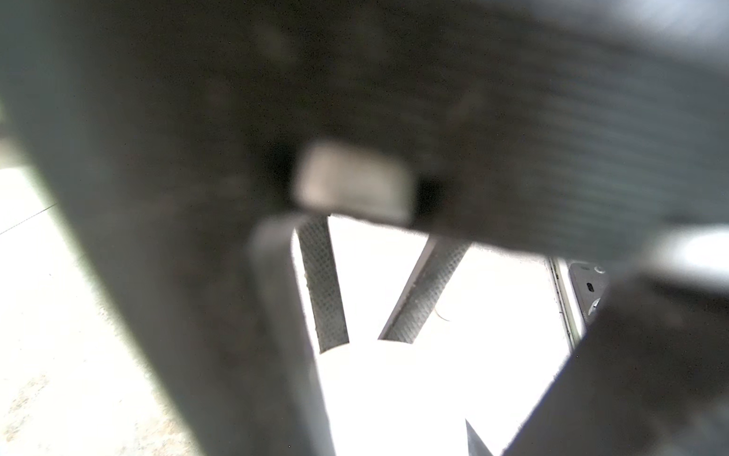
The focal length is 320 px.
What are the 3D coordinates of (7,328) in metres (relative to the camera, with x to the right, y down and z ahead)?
(-0.457, 0.120, 0.407)

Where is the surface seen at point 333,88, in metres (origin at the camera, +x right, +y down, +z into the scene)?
(-0.002, -0.010, 0.025)

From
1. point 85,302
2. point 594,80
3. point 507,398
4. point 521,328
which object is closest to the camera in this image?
point 594,80

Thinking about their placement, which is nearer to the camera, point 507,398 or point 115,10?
point 115,10

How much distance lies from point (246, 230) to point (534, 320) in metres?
0.426

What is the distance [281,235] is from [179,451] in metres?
0.355

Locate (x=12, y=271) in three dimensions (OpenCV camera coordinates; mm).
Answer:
(-501, 57, 456)

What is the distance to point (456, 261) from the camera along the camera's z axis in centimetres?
10.6

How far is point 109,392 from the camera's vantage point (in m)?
0.332

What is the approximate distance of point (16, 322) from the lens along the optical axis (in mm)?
414

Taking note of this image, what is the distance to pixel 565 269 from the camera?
1.414 feet

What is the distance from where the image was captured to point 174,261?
0.030 metres

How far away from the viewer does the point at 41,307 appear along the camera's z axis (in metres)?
0.431

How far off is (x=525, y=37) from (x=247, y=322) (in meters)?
0.031

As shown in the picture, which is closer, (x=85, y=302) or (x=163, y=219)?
(x=163, y=219)

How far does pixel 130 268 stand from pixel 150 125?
0.040ft

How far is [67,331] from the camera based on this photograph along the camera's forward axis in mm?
397

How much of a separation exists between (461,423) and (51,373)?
18.93 inches

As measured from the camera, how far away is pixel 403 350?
0.097 m

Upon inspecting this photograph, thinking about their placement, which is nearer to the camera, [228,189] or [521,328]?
[228,189]

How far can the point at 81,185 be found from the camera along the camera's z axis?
0.088ft

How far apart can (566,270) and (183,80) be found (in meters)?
0.503

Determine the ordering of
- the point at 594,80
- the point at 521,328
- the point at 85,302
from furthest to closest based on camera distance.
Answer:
the point at 85,302
the point at 521,328
the point at 594,80
